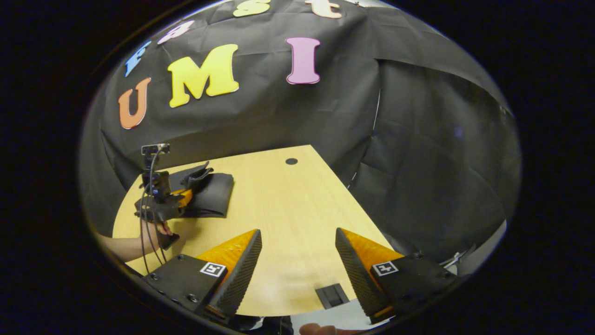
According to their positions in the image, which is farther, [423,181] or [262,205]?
[423,181]

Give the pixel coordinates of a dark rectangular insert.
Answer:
[332,295]

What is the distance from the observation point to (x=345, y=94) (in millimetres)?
675

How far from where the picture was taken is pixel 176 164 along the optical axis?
0.64 meters

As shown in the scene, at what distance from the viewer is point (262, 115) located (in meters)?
0.64

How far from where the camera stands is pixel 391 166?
2.642 feet

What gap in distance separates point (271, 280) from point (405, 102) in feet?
3.35

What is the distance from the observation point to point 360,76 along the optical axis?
614 mm

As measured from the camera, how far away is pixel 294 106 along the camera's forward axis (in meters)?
0.66

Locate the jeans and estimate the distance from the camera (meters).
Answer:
(216,188), 0.467 meters

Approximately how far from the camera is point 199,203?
1.311ft

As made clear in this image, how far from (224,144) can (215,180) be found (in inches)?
10.50

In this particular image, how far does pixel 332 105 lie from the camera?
704 mm

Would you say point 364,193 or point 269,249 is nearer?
point 269,249

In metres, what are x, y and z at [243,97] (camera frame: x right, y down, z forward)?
(-0.240, -0.370, 0.553)

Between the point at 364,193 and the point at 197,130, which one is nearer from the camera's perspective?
the point at 197,130

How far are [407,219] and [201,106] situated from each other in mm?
1431

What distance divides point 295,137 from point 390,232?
1.06 metres

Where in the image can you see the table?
(287, 204)

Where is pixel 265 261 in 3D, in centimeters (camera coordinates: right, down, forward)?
(-7.9, 24.6, 28.9)
